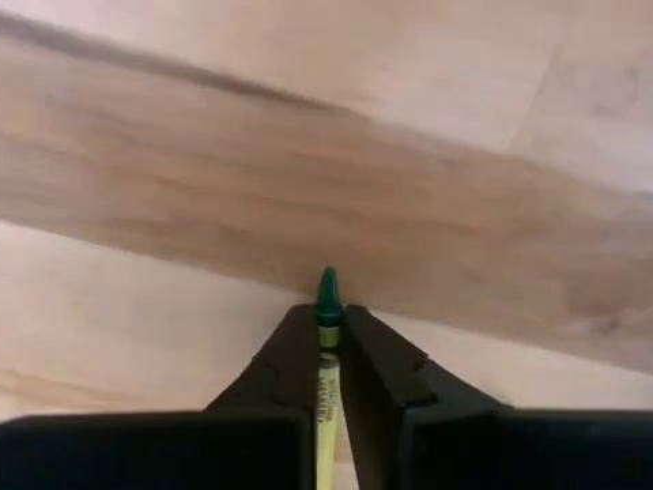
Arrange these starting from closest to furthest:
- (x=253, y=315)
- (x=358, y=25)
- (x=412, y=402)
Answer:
(x=412, y=402), (x=358, y=25), (x=253, y=315)

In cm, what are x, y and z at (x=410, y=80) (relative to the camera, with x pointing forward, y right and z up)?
(8.8, 1.6, 3.2)

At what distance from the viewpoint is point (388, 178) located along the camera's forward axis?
95 millimetres

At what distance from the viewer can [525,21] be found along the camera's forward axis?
8.5 cm

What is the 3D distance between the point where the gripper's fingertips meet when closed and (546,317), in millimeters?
50

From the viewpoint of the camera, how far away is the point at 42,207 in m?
0.093

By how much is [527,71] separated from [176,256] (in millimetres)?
82

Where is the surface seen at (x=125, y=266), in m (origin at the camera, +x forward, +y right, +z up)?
(0.099, -0.046, -0.005)

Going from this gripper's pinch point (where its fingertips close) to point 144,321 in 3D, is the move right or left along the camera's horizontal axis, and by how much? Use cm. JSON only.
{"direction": "left", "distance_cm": 4.6}

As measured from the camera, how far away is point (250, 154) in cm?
9.1

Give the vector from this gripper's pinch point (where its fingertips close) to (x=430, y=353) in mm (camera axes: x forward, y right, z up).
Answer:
(3, 24, -8)

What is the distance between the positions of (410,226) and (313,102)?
0.111 feet

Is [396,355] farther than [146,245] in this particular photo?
No

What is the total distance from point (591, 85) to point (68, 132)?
10.6 cm

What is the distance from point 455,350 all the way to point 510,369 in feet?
0.052

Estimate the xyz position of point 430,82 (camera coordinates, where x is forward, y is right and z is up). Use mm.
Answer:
(88, 20, 32)

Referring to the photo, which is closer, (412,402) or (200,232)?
(412,402)

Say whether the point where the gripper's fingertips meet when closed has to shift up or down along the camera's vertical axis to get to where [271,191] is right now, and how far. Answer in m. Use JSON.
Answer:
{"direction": "up", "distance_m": 0.030}

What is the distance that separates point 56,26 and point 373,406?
3.55 inches

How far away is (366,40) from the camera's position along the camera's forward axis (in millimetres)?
85

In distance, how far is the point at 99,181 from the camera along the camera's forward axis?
91mm

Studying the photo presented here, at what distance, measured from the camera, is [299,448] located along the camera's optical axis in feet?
0.114

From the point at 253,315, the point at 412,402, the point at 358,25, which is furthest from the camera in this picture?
the point at 253,315

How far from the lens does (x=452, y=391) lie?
0.065 m

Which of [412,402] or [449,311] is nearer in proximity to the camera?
[412,402]

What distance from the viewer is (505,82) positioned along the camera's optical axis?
8.9 centimetres
